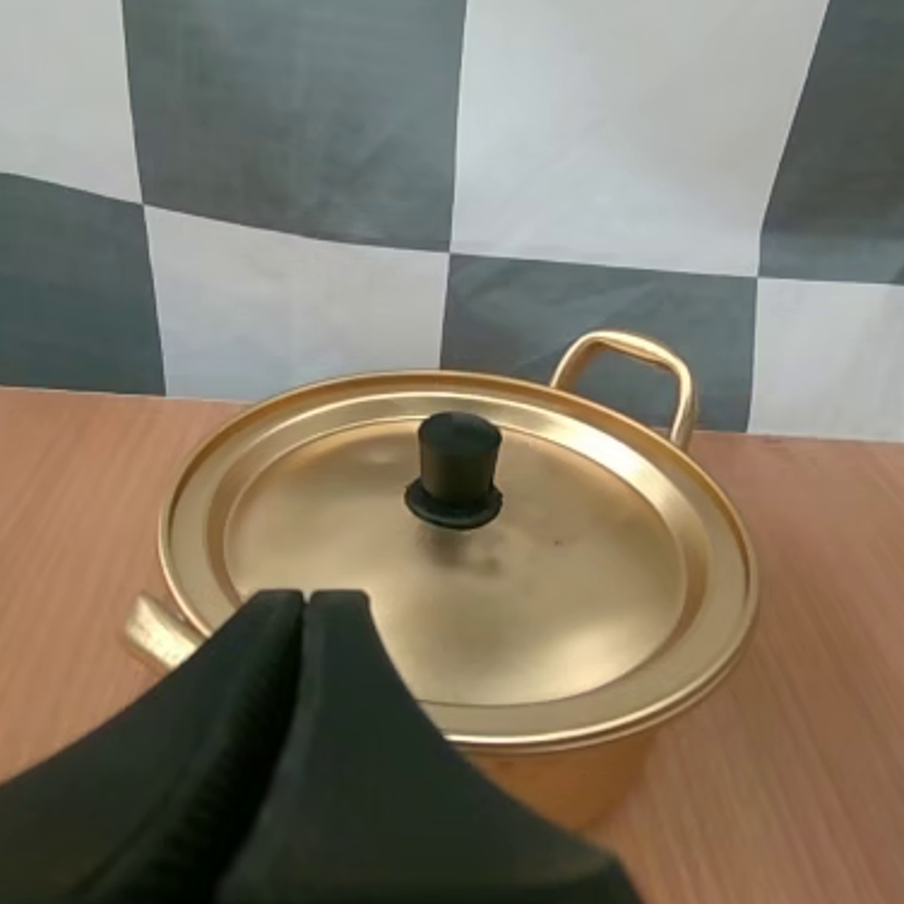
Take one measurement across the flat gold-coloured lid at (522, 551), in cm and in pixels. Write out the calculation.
Physical size ≈ 17.8 cm
Edges: (131, 620), (739, 513)
Size in pixels = sqrt((739 - 131)^2 + (620 - 513)^2) = 617 px
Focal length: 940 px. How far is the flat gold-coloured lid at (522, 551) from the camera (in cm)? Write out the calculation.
Depth = focal length * physical size / size in pixels = 940 * 17.8 / 617 = 27.1 cm
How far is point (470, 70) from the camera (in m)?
0.430
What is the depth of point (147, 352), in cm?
51.6
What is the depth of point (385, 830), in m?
0.060
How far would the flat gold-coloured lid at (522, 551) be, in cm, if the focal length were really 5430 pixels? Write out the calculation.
Depth = focal length * physical size / size in pixels = 5430 * 17.8 / 617 = 156.7 cm
